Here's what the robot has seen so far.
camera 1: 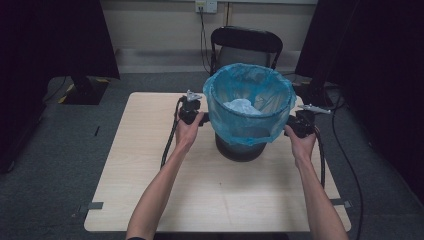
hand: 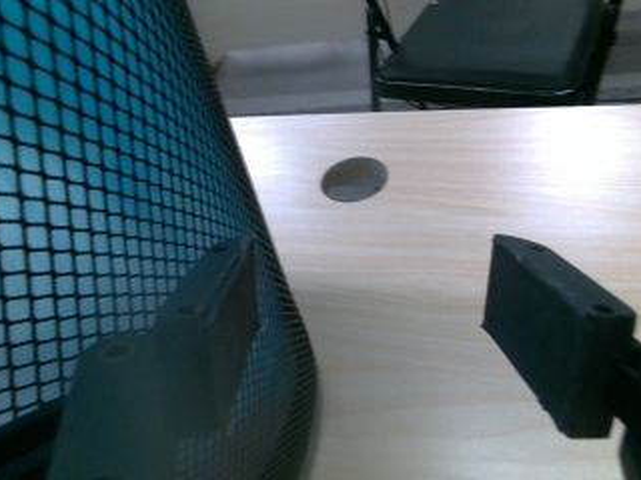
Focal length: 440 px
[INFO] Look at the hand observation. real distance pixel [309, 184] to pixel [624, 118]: 22 cm
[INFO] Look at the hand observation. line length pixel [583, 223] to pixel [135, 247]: 24 cm
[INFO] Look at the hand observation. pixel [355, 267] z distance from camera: 26 cm
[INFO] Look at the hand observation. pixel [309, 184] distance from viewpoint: 32 cm
